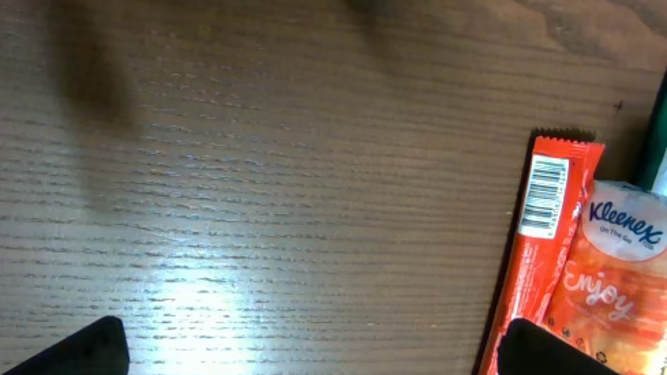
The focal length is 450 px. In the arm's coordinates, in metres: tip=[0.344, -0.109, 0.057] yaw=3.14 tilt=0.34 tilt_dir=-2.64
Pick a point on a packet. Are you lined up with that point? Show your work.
Packet: pixel (654, 262)
Spot straight below the gripper: (252, 229)
Offset right in the picture ≈ 0.136 m
Offset up in the picture ≈ -0.010 m
Picture right, in the arm's axes = (cos(yaw), sin(yaw)) = (cos(3.14), sin(3.14)) = (-1.000, 0.002)
Picture up, in the arm's axes = (-sin(yaw), cos(yaw)) = (-0.002, -1.000)
Move = offset right × picture right + offset up × picture up = 0.136 × (-1.000, 0.002) + (-0.010) × (-0.002, -1.000) = (-0.136, 0.010) m
Target = tip + move = (0.344, -0.109) + (-0.136, 0.010) = (0.208, -0.099) m
Length of the move = √((-0.136)² + 0.010²) = 0.136 m
Lined up (within 0.02 m)? 0.136 ≥ 0.02, so no
